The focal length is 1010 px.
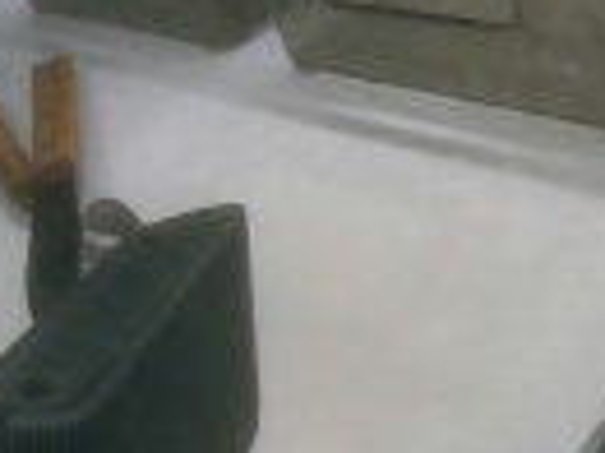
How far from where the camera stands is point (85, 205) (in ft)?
1.127

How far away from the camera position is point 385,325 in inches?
9.84

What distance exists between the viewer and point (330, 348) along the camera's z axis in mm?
251

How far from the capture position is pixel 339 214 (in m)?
0.294

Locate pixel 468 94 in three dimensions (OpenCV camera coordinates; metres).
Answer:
(0.053, -0.041, 0.311)

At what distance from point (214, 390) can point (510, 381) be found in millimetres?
144

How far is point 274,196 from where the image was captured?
0.311 meters

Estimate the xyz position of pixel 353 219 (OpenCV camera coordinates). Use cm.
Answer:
(1.6, -0.2, 29.0)

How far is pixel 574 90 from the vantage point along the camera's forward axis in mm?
277

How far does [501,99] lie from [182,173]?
0.352 feet

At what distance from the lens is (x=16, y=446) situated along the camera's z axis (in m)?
0.069

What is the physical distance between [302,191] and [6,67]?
19.9 cm

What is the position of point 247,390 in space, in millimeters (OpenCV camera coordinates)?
(-5, 16, 99)

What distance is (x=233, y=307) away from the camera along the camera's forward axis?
0.094 metres

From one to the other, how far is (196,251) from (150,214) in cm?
24.0

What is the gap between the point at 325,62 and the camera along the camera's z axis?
35.6 centimetres
